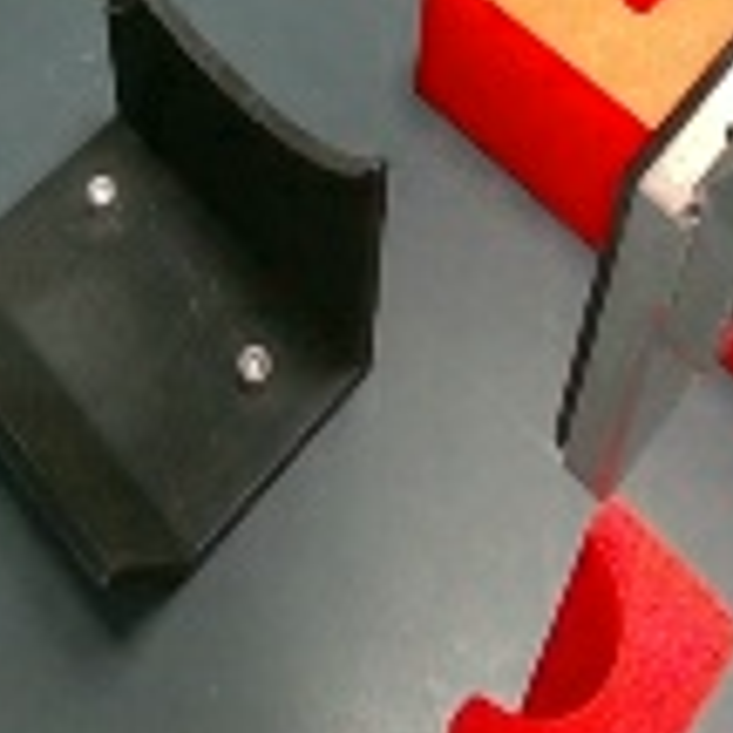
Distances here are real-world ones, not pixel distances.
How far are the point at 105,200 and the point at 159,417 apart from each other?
6.6cm

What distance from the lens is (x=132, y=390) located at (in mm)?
328

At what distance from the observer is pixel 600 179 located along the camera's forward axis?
35.6cm

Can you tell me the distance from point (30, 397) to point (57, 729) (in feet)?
0.238

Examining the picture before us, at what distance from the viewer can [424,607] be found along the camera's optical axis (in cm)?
31.1

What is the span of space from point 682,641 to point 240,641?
0.580 ft

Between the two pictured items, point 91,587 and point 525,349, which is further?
point 525,349

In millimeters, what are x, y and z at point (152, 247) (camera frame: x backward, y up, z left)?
(-353, 30, 72)

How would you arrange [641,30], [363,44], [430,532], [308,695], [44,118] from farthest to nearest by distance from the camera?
[363,44]
[44,118]
[641,30]
[430,532]
[308,695]

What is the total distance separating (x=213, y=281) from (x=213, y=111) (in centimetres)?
4.4

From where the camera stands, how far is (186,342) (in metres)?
0.337

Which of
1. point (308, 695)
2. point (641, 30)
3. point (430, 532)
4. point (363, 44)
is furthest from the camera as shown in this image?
point (363, 44)

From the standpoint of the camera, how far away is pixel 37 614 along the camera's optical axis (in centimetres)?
30.1

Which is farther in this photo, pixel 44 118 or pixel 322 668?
pixel 44 118

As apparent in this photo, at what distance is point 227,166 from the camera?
13.24 inches

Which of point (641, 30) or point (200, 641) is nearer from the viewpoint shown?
point (200, 641)

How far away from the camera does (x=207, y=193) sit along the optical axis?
0.354m

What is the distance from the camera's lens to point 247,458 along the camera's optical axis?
0.321 m

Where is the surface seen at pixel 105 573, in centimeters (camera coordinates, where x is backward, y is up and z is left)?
(-26.9, -4.0, 6.7)

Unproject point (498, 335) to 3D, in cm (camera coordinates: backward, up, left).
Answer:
(-35.5, 0.8, -4.4)

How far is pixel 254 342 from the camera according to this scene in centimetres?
33.9

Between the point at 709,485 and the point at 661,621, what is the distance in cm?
19.9

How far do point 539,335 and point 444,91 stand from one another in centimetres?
8.2
